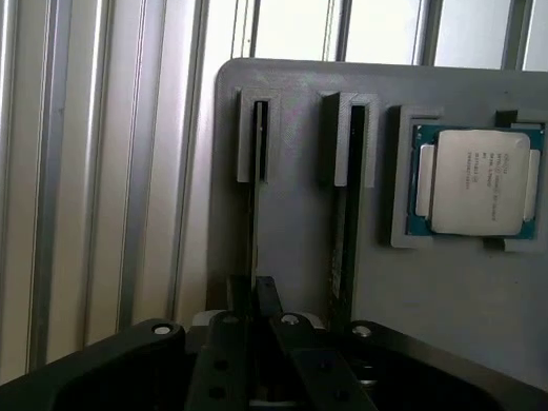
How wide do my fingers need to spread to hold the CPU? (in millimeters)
Approximately 52 millimeters.

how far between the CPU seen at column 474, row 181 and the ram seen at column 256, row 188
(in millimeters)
Around 88 millimeters.

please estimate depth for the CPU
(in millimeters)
It's about 162 millimeters away.

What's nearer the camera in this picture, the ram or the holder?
The ram sits closer.

